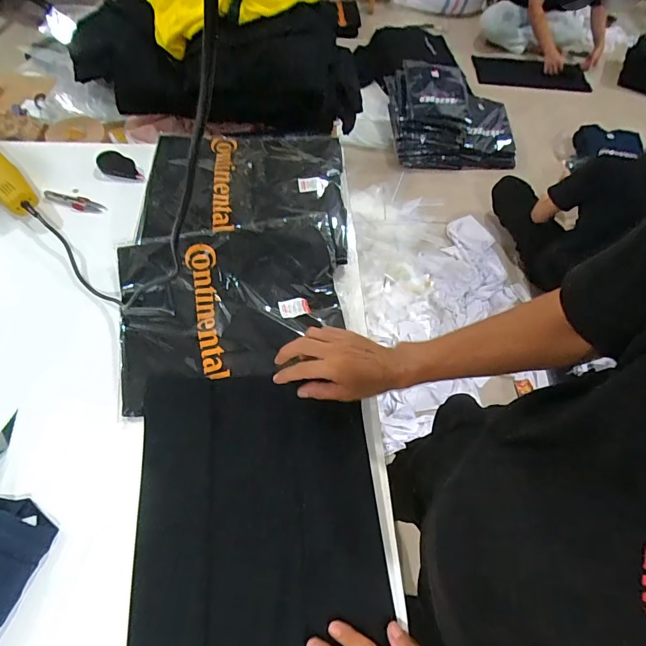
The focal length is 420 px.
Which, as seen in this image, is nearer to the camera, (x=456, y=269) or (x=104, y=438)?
(x=104, y=438)

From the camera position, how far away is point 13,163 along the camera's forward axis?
0.72 metres

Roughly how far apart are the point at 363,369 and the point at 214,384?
21.6 cm

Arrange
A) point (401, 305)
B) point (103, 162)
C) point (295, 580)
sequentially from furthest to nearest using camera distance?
point (401, 305) → point (103, 162) → point (295, 580)

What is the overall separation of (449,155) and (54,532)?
7.107 ft

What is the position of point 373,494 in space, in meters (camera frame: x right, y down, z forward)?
(0.066, 0.224, 0.546)

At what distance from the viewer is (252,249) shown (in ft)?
2.19

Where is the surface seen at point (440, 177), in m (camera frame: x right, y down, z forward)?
(0.601, -0.746, 2.136)

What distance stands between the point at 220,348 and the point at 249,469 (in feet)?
0.57

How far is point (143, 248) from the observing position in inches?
25.92

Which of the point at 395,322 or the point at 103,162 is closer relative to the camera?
the point at 103,162

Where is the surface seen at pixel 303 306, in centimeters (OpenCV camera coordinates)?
(-3.0, -2.5, 64.4)

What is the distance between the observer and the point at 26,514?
501mm

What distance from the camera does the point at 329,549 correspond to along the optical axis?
0.51 m

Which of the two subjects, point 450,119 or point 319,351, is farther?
point 450,119

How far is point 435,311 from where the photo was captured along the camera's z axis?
174.2cm

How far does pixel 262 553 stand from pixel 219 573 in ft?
0.17

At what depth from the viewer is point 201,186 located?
0.72m

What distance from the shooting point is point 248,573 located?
0.49 metres

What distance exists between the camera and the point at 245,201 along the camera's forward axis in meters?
0.71

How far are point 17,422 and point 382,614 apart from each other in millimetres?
518

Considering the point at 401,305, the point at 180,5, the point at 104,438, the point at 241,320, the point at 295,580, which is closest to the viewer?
the point at 295,580

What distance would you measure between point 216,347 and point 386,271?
1.23 m
